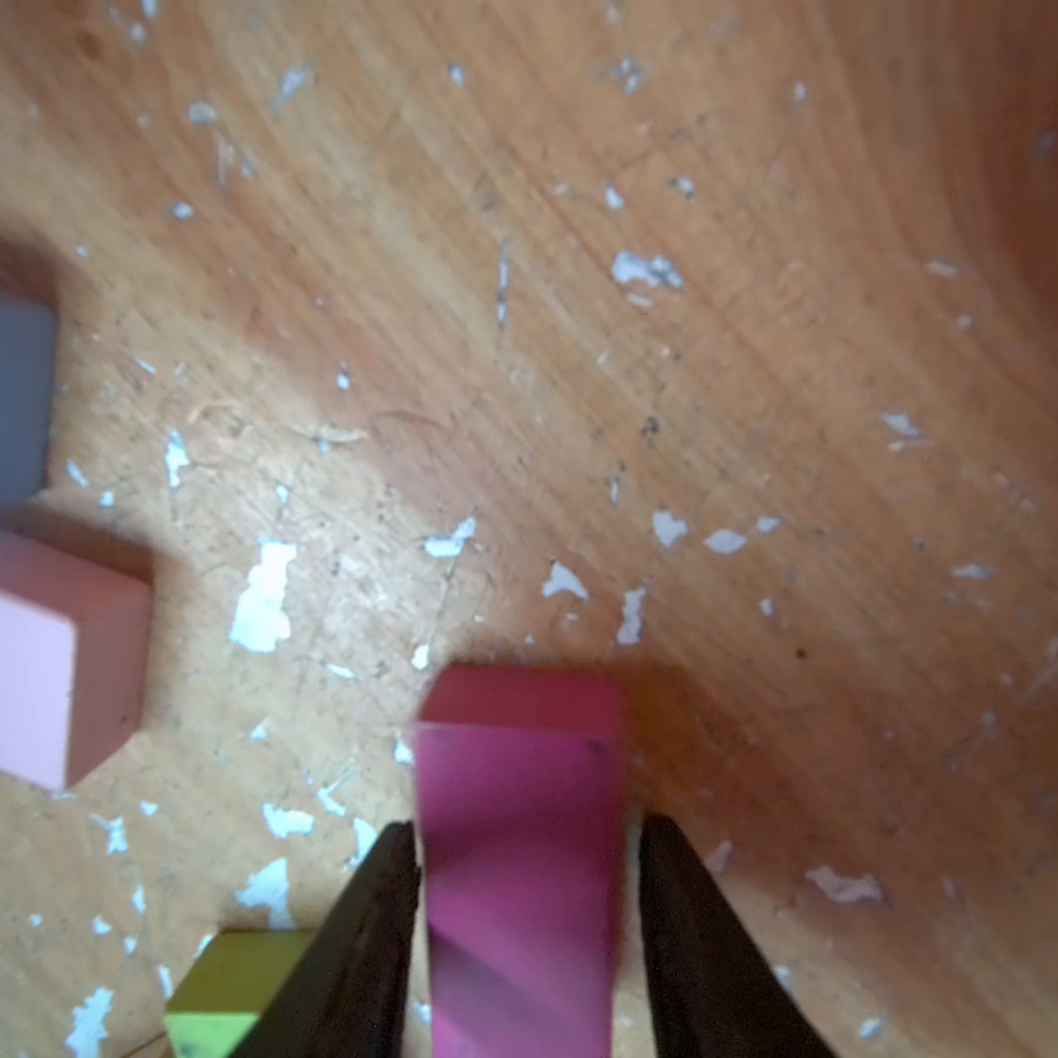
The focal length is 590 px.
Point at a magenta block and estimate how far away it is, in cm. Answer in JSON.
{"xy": [517, 736], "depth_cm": 7.8}
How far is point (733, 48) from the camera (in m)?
0.07
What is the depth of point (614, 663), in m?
0.09
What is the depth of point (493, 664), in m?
0.09
